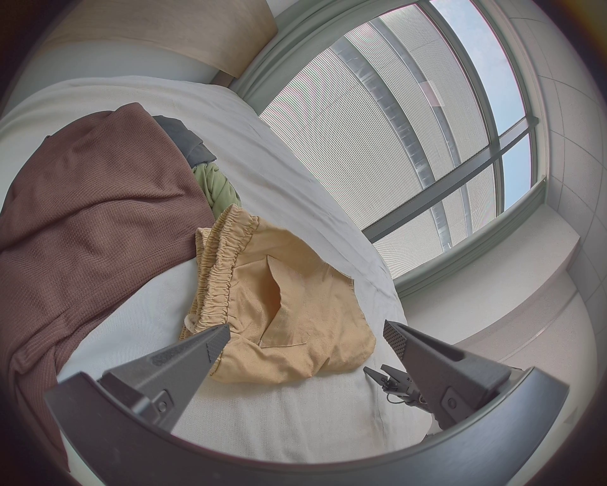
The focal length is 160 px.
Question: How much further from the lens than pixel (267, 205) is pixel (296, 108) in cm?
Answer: ~49.6 centimetres

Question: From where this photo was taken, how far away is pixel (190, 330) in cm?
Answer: ~11.6 centimetres

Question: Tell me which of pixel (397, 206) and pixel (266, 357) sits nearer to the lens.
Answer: pixel (266, 357)

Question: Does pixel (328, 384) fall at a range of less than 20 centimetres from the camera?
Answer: no

